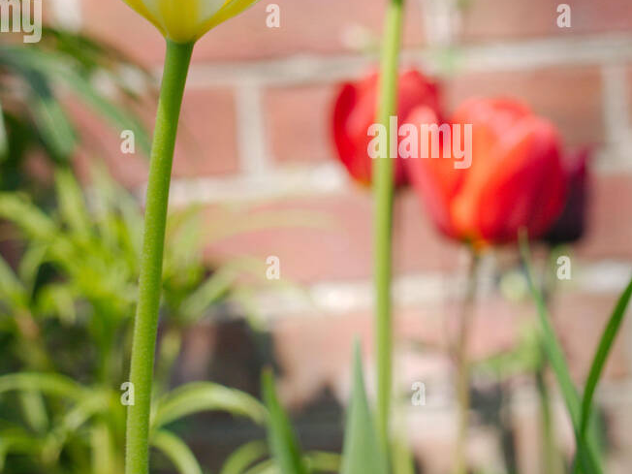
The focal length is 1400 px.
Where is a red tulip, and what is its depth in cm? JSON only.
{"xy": [492, 173], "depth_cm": 52.7}
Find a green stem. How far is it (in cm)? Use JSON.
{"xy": [142, 409], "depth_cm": 23.0}
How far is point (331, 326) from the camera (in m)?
0.758
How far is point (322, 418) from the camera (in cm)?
75.3
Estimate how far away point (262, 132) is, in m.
0.753
